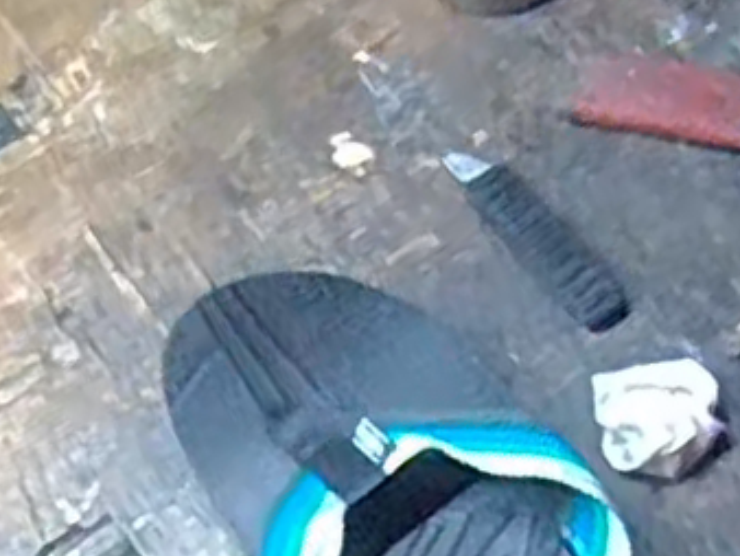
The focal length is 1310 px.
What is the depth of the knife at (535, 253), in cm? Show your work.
Edges: (450, 153), (620, 323)
Actual size across the view ≈ 10.2 cm
Apparent size = √((620 − 450)² + (323 − 153)²) = 240 px
Depth = focal length × actual size ÷ apparent size = 1310 × 10.2 ÷ 240 = 55.7 cm
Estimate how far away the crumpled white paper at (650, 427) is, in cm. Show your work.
Edges: (594, 419), (724, 420)
Actual size across the view ≈ 4.9 cm
Apparent size = √((724 − 594)² + (420 − 419)²) = 130 px
Depth = focal length × actual size ÷ apparent size = 1310 × 4.9 ÷ 130 = 49.4 cm
